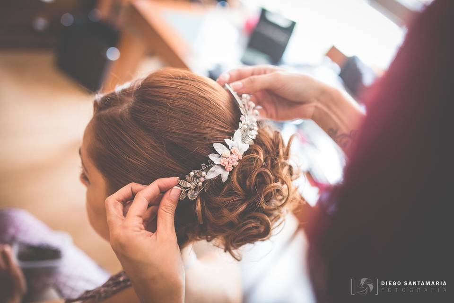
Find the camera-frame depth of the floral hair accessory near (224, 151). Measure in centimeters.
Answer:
43.1 cm or so.
